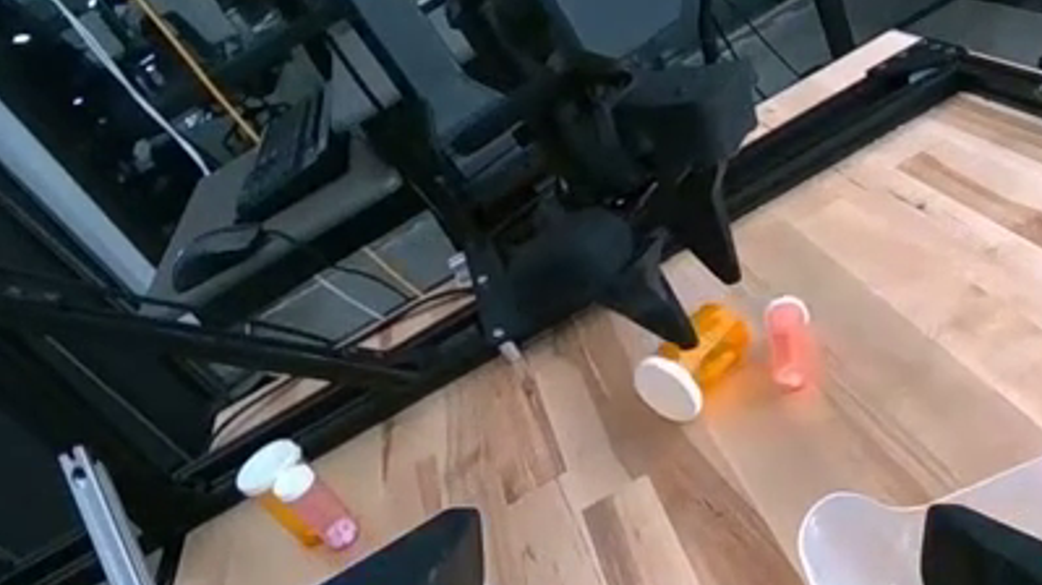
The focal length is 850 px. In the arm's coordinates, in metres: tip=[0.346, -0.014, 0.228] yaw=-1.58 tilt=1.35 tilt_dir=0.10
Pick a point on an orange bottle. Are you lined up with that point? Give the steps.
Orange bottle: pixel (690, 359)
Going straight down, the gripper lands: below the image
Gap right in the image ≈ -0.063 m
Gap up in the image ≈ 0.342 m
Image right, in the arm's axes = (cos(yaw), sin(yaw)) = (cos(-1.58), sin(-1.58)) = (-0.009, -1.000)
Image up, in the arm's axes = (-sin(yaw), cos(yaw)) = (1.000, -0.009)
Move = gap right · image right + gap up · image up = -0.063 · (-0.009, -1.000) + 0.342 · (1.000, -0.009) = (0.343, 0.060) m
New position = tip + move = (0.346, -0.014) + (0.343, 0.060) = (0.689, 0.046) m
Length of the move = √(0.343² + 0.060²) = 0.348 m
Lined up (within 0.02 m)? 0.348 ≥ 0.02, so no
